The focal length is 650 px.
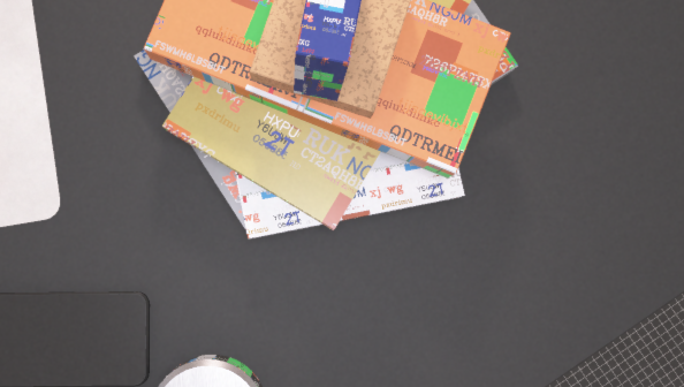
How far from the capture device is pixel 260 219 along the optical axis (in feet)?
1.55

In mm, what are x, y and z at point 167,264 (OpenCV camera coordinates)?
(-135, 55, 495)

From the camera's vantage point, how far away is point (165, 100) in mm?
487

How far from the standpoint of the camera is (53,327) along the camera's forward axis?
0.47m

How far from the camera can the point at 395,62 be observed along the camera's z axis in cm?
45.4

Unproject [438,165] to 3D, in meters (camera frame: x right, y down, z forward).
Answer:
(0.064, -0.019, 0.449)

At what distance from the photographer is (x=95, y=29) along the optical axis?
51.0cm

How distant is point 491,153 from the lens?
1.724 feet

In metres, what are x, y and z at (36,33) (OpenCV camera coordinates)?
(-0.242, -0.127, 0.505)

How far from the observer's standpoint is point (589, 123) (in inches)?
21.06

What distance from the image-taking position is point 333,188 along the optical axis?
0.47 metres

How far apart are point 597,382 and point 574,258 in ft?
2.83

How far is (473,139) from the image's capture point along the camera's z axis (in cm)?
52.6
